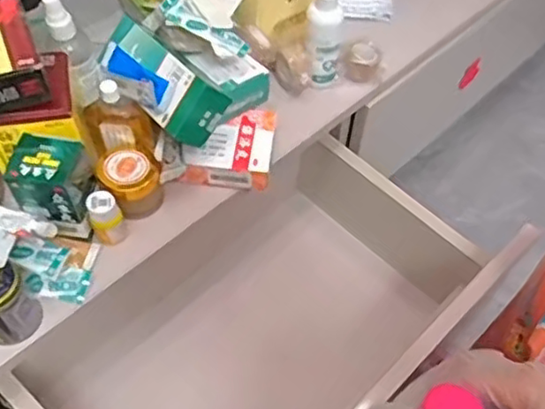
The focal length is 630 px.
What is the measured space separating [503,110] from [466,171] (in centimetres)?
18.9

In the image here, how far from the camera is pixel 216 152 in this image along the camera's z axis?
63.4 cm

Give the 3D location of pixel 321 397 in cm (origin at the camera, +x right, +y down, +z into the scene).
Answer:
(6.2, 24.5, 78.0)

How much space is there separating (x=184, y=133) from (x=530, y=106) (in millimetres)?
884

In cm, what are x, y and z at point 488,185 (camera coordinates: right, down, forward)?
(38.7, -3.2, 110.7)

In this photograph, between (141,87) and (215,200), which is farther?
(215,200)

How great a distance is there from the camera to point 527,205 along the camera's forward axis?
1.082m

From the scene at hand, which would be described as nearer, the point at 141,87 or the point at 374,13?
the point at 141,87

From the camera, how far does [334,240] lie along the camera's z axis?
850 mm

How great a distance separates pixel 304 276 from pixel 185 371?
190 mm

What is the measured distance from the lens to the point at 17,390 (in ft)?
1.948

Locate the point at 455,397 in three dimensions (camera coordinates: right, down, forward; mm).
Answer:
(102, 108, 337)

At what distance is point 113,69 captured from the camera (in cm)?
62.4

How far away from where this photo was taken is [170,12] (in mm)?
622

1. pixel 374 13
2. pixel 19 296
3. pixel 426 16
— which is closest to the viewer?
pixel 19 296

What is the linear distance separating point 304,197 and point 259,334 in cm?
20.5

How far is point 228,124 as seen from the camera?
65.6cm

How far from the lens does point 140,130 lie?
627 millimetres

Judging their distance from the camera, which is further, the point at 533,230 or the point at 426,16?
the point at 426,16

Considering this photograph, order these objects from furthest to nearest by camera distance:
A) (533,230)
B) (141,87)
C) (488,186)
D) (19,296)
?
(488,186)
(533,230)
(141,87)
(19,296)

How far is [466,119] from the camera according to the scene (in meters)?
1.208

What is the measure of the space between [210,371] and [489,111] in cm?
77.9

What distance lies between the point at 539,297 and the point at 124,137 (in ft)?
1.342
